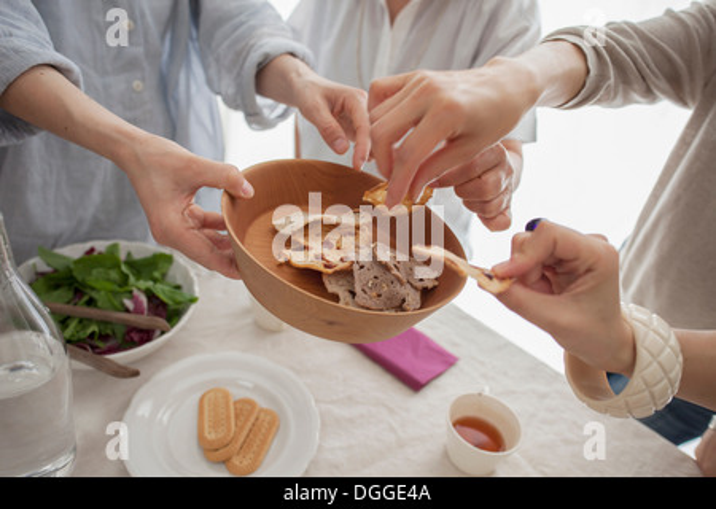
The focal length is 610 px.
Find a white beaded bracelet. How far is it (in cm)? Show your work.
Pixel: (645, 371)
Edges: (589, 406), (675, 338)
Size in the image = √((675 − 589)² + (406 − 338)²) = 110 px
Physical size ≈ 9.1 cm
Depth = focal length × physical size / size in the image = 610 × 9.1 / 110 = 50.5 cm
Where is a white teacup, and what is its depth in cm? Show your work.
Pixel: (494, 419)
Edges: (470, 474), (490, 396)
Size in the image = √((490 − 470)² + (474 − 396)²) = 81 px
Physical size ≈ 8.7 cm
Depth = focal length × physical size / size in the image = 610 × 8.7 / 81 = 65.5 cm
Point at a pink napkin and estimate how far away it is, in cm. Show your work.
Pixel: (409, 357)
Edges: (354, 345), (454, 363)
Size in the image = √((454 − 354)² + (363 − 345)²) = 102 px
Physical size ≈ 12.8 cm
Depth = focal length × physical size / size in the image = 610 × 12.8 / 102 = 76.5 cm
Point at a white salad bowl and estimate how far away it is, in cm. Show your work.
Pixel: (137, 252)
Edges: (32, 258), (193, 310)
Size in the image = √((193 − 32)² + (310 − 258)²) = 169 px
Physical size ≈ 22.0 cm
Depth = focal length × physical size / size in the image = 610 × 22.0 / 169 = 79.4 cm
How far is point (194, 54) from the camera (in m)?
0.910
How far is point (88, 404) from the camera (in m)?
0.675
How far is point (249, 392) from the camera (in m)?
0.706
